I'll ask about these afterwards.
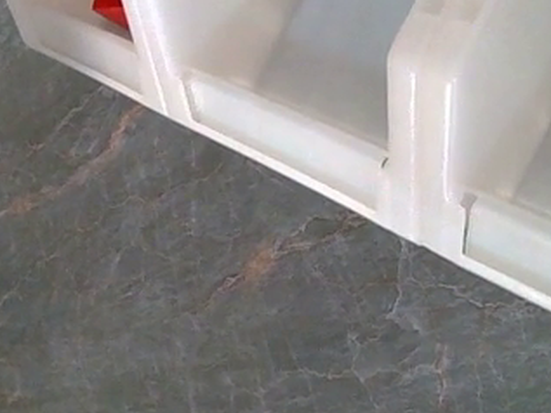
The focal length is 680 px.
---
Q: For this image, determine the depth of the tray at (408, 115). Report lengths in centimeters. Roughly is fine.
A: 18 cm
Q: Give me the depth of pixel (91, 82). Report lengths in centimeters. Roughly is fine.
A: 36 cm
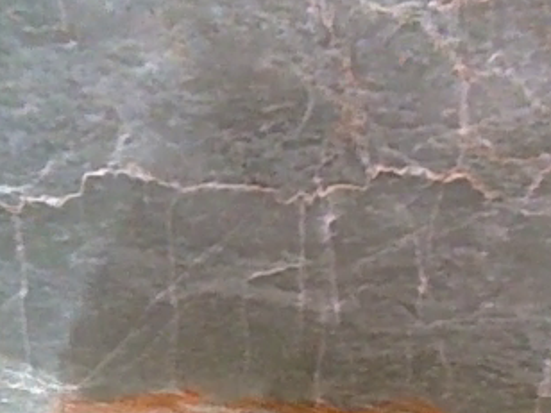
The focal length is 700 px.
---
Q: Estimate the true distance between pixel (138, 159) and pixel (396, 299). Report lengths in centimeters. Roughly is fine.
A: 4 cm
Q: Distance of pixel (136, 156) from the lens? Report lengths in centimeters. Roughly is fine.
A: 9 cm
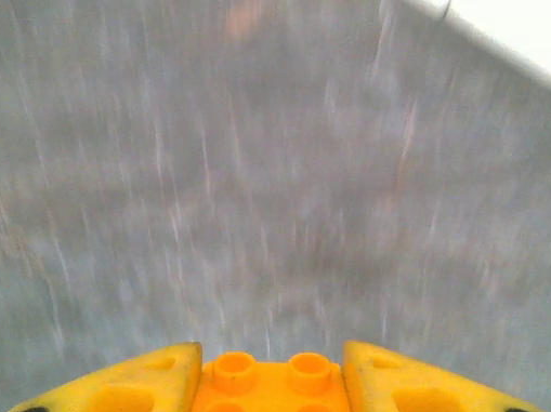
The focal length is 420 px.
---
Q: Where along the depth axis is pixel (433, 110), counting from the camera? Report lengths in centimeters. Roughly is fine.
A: 17 cm
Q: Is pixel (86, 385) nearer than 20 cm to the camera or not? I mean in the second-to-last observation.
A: yes
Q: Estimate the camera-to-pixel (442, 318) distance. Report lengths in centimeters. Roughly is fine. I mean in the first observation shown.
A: 23 cm
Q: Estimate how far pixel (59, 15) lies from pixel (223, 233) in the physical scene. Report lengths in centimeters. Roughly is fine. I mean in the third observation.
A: 13 cm
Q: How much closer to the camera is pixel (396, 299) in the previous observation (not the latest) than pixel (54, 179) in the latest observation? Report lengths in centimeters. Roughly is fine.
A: 11 cm
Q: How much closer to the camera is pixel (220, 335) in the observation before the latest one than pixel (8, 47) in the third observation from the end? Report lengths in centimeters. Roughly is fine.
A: 32 cm
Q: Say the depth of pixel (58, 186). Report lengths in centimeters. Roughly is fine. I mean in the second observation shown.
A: 9 cm
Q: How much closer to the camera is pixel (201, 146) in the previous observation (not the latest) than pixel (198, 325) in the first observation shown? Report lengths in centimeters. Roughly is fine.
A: 20 cm
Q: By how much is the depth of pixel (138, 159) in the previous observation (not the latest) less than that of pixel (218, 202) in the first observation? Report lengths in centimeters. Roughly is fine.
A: 21 cm
